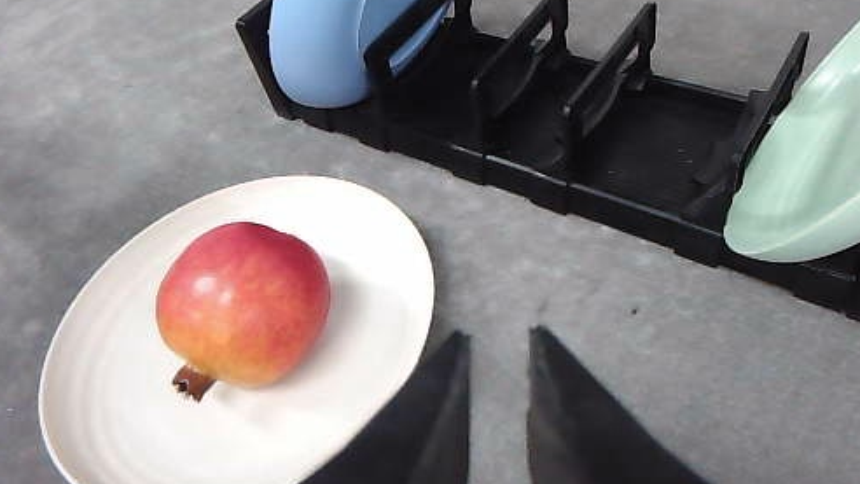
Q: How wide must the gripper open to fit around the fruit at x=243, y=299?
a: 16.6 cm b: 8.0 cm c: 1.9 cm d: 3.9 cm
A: b: 8.0 cm
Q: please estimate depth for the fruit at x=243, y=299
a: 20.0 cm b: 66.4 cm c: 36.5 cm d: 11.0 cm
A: c: 36.5 cm
